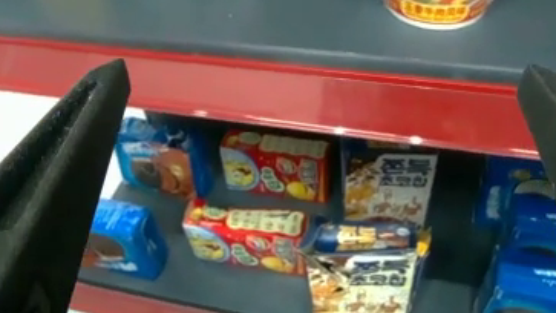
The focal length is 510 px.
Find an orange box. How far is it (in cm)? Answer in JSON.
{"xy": [276, 164], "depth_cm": 69.3}
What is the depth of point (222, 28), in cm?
34.3
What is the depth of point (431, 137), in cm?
31.2
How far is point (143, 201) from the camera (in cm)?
74.6
